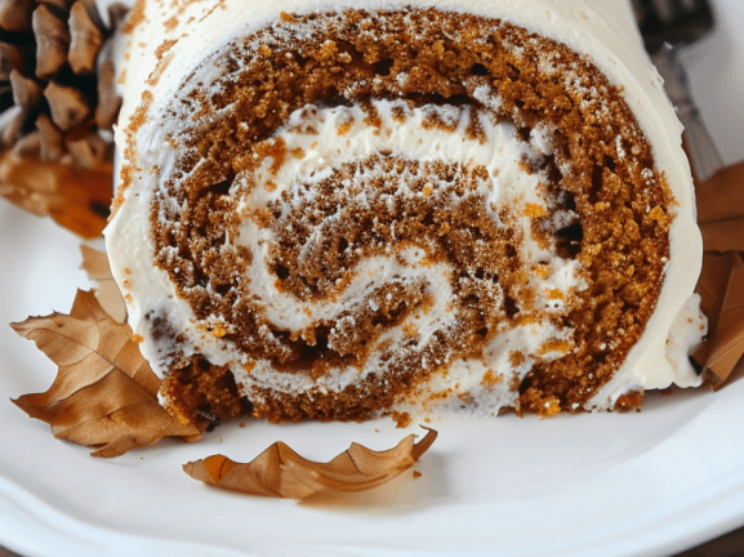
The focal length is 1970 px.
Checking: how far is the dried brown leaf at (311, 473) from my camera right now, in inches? Estimated at 11.8 inches.
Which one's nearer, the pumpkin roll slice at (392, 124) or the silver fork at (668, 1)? the pumpkin roll slice
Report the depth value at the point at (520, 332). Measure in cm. It's about 32.2 centimetres away.
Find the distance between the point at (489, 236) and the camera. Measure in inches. That's 12.5 inches.
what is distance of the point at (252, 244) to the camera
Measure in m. Around 0.316 metres.
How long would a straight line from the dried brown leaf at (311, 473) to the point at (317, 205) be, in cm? roughly 4.3 centimetres
